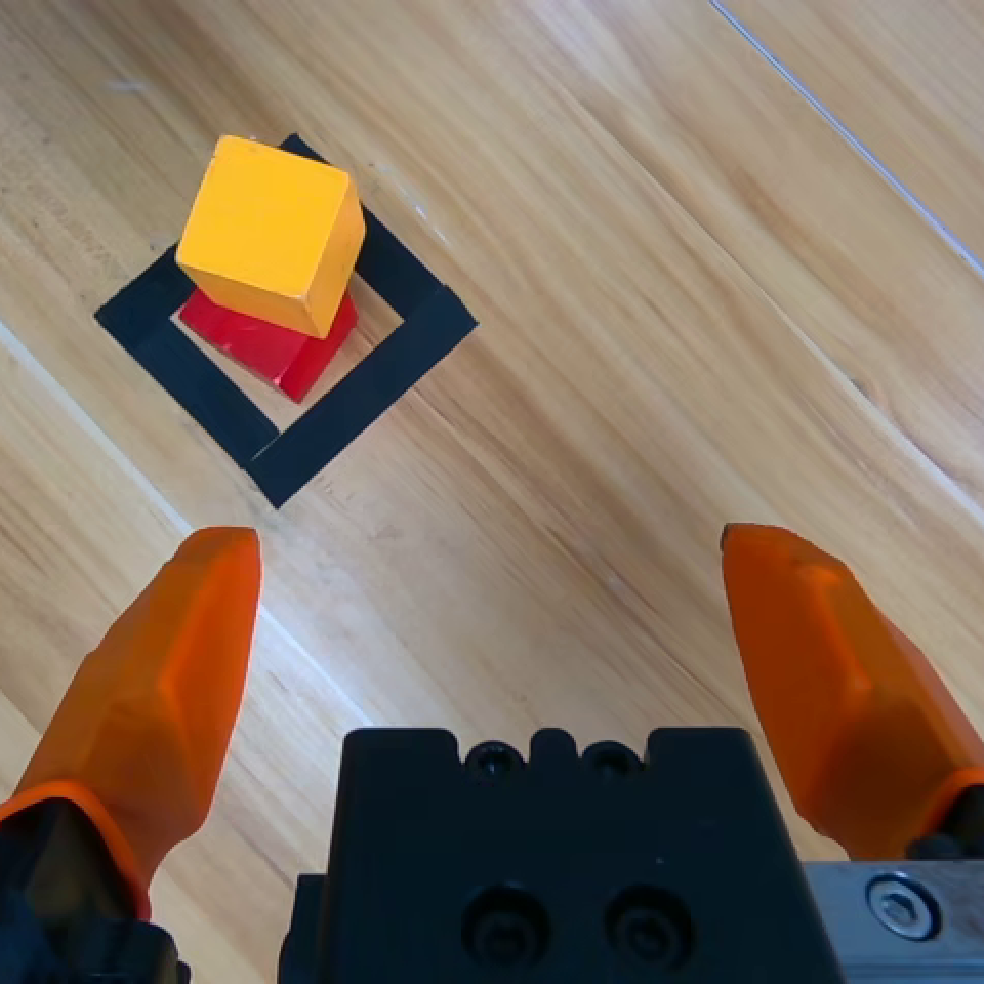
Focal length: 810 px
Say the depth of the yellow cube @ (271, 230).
About 22.1 centimetres.
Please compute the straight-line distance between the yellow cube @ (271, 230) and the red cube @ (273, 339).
I get 4.5 centimetres.
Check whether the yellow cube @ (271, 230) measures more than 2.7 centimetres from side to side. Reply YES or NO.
YES
